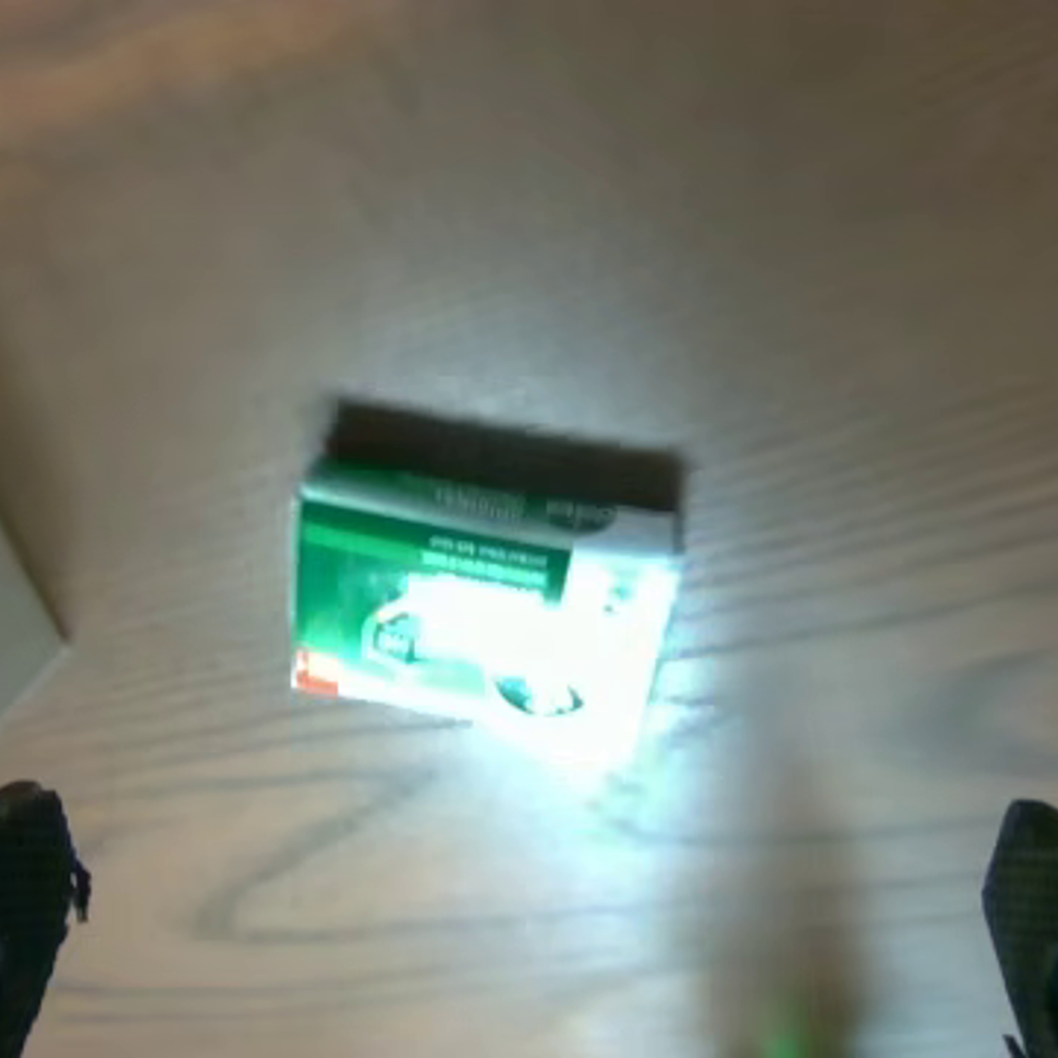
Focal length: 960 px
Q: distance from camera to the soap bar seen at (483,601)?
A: About 21 centimeters.
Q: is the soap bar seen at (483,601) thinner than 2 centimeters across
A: No.
